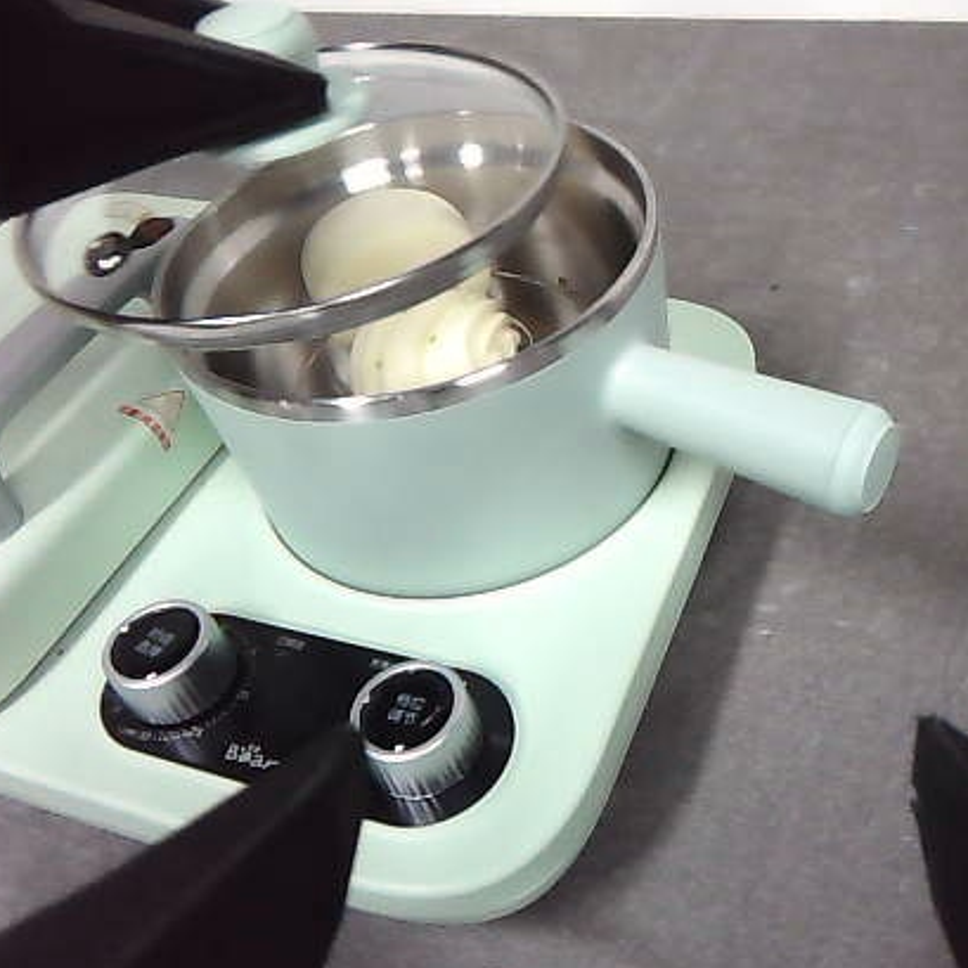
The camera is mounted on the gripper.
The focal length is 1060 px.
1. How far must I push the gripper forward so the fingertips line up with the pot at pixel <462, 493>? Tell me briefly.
Close to 18.6 cm.
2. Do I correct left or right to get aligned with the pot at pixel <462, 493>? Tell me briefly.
Pretty sure it's left.
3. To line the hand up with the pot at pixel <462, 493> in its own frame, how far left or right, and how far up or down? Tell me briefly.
Go 5.1 cm to the left and 3.8 cm down.
